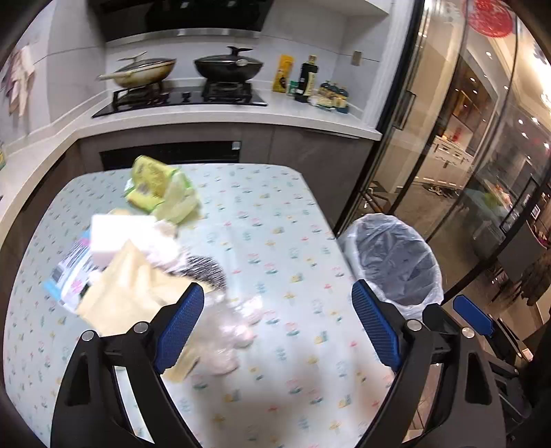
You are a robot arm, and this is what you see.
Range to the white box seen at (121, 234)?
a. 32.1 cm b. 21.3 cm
b.
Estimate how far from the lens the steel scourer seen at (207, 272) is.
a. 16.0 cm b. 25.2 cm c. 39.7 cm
b.
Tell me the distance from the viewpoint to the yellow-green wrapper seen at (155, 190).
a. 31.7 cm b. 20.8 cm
a.
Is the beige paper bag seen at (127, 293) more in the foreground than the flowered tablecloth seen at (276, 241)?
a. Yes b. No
a.
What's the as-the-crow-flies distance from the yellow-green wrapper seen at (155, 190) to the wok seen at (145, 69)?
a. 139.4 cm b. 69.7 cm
b.
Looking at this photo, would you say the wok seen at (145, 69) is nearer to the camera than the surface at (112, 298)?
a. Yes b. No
b.
